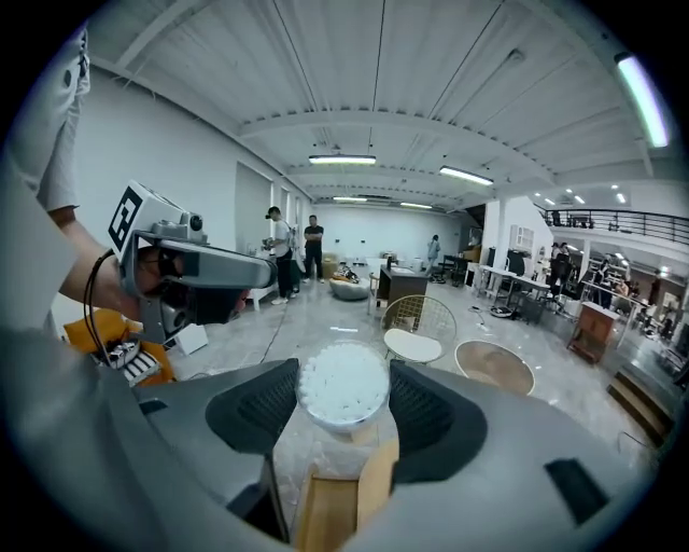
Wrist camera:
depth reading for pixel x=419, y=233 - 5.7 m.
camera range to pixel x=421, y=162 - 2.8 m.
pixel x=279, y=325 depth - 2.1 m.
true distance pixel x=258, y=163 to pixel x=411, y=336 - 3.9 m.
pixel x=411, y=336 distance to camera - 1.2 m.
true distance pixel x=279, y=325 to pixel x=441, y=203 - 6.1 m.
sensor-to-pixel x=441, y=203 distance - 4.9 m.
